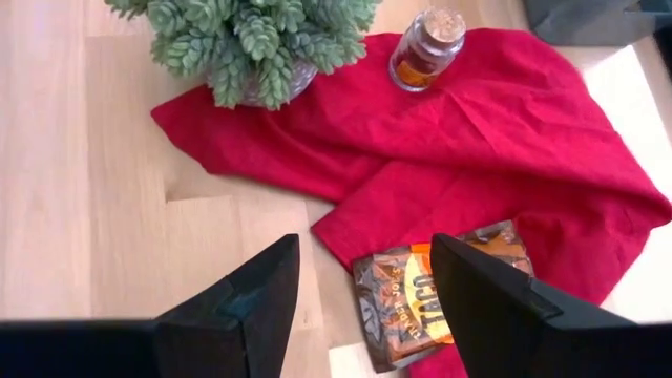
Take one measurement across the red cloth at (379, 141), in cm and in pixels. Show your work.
Physical size ≈ 35.1 cm
Endpoints: (154, 109), (650, 180)
Apparent size = √((650 - 154)² + (180 - 109)²) = 501 px
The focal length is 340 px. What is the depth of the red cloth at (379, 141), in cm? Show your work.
Depth = focal length × physical size / apparent size = 340 × 35.1 / 501 = 23.8 cm
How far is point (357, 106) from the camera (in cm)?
25.6
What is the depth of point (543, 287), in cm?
6.9
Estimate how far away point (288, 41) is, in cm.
17.1
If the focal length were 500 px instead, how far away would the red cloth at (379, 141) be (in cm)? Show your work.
Depth = focal length × physical size / apparent size = 500 × 35.1 / 501 = 35.0 cm
